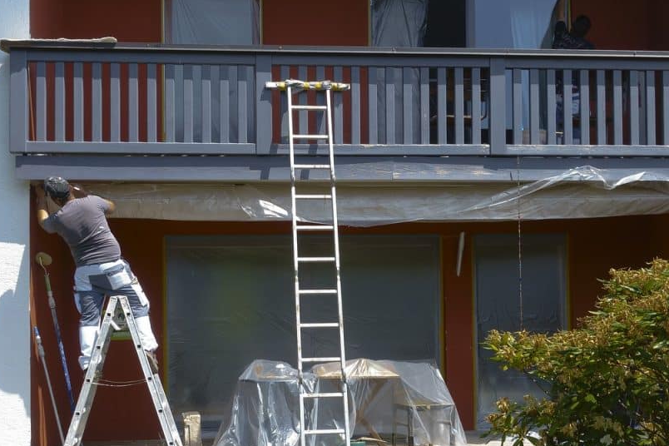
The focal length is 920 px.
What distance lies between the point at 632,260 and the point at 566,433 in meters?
5.33

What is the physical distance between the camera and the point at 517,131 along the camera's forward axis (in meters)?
7.85

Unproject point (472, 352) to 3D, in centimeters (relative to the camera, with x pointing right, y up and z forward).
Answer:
(142, -134, 952)

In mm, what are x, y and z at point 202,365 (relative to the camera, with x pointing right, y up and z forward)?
(-1327, -1435, 9248)

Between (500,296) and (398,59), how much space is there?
3.07 meters

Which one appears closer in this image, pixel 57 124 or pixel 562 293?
pixel 57 124

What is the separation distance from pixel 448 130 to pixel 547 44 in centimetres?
191

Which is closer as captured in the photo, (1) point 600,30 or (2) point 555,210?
(2) point 555,210

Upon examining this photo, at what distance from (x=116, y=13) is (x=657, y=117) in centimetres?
546

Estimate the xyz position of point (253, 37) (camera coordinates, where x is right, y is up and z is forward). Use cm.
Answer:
(-84, 191, 942)

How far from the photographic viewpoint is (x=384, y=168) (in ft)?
25.3

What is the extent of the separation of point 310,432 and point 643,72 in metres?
4.31

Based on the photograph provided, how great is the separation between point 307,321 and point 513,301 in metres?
2.20

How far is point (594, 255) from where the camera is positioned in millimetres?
9731

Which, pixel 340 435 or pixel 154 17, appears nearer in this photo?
pixel 340 435

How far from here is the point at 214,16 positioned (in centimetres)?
939

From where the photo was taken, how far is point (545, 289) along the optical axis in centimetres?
971

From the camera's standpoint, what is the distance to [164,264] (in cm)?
924

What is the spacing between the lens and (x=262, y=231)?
936cm

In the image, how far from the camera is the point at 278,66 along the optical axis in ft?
26.6

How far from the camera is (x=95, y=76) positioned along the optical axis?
7.43 metres
